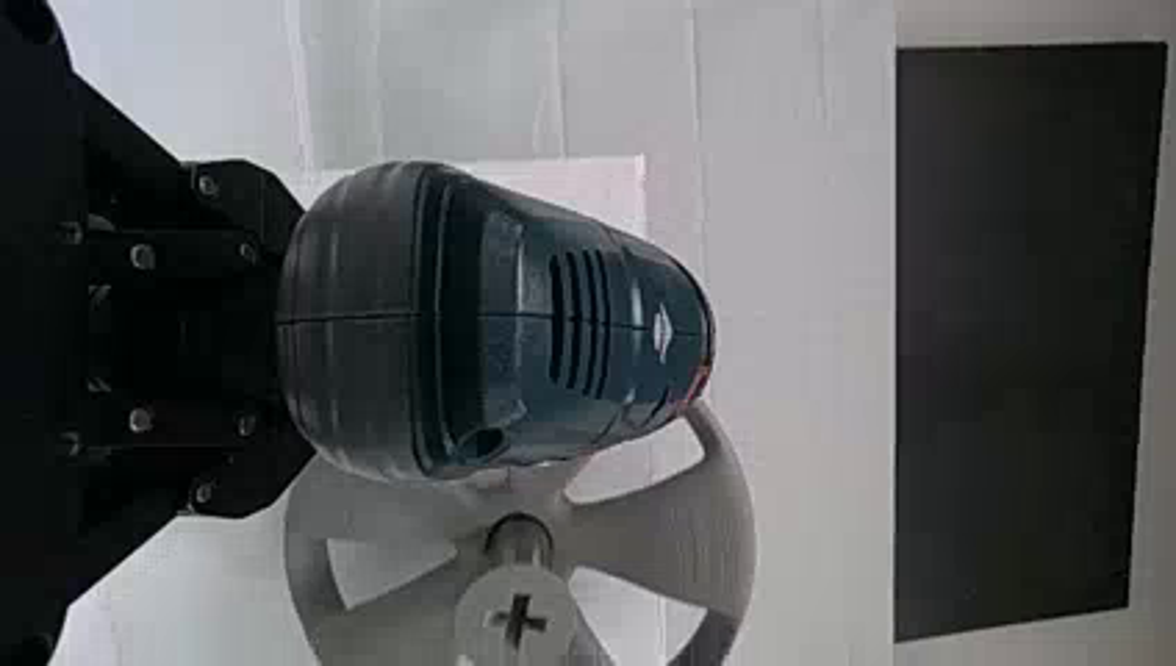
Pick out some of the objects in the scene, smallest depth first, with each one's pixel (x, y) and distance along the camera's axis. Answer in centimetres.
- white plastic spool: [689, 536]; 35.1 cm
- black rectangular mat: [1027, 176]; 114.8 cm

